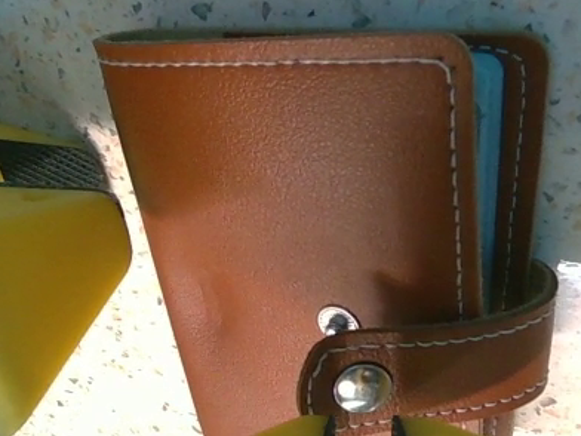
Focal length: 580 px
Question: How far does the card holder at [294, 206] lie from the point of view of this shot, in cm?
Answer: Around 9.8 cm.

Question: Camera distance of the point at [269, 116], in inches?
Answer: It's about 3.6 in away.

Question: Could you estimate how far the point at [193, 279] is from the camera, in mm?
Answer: I'd say 121 mm.

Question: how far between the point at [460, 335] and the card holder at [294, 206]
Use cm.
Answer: About 3.4 cm, straight-line.

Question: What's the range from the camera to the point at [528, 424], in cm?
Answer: Approximately 12.5 cm.

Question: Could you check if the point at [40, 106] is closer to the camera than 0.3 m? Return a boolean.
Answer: True

